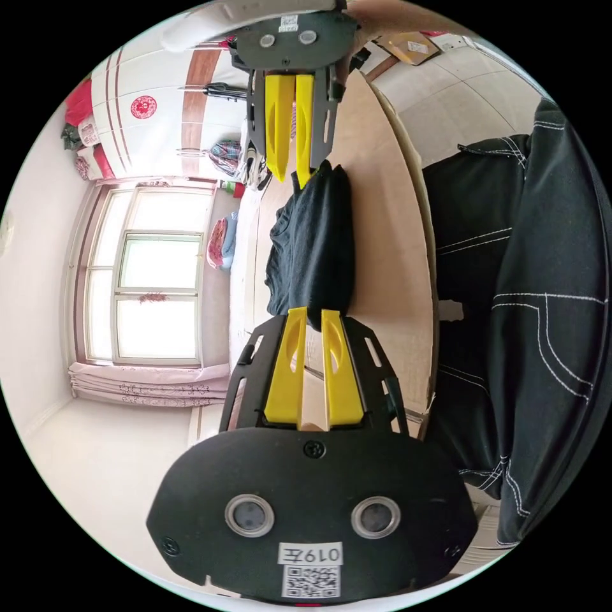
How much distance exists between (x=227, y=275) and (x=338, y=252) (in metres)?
3.034

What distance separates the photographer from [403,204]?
18.6 cm

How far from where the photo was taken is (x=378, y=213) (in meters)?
0.222

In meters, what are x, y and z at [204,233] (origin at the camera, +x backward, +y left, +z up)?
(-2.804, 1.929, 1.398)

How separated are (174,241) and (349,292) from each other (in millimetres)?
3690

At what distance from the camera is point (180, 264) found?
269.6cm

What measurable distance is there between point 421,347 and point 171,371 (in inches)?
122.49

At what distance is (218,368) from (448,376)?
295.6 centimetres

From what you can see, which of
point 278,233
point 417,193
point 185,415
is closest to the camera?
point 417,193

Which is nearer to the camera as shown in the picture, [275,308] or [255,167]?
[275,308]

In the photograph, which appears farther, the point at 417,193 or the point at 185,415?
the point at 185,415

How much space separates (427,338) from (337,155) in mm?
385

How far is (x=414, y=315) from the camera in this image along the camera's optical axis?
18.6cm

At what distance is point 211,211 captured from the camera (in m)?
2.777

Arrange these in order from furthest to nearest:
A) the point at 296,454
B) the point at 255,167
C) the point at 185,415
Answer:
the point at 185,415
the point at 255,167
the point at 296,454

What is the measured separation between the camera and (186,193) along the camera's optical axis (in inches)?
104.84

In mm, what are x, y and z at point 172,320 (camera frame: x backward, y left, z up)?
(-2546, 2340, -194)

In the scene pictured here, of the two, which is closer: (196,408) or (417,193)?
(417,193)

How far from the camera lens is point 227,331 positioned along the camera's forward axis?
285.6cm

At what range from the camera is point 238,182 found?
258.8cm

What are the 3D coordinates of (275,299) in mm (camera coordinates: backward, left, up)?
(-511, 98, 30)

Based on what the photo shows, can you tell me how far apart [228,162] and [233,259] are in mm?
1466

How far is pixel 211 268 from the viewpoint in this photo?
2778 millimetres
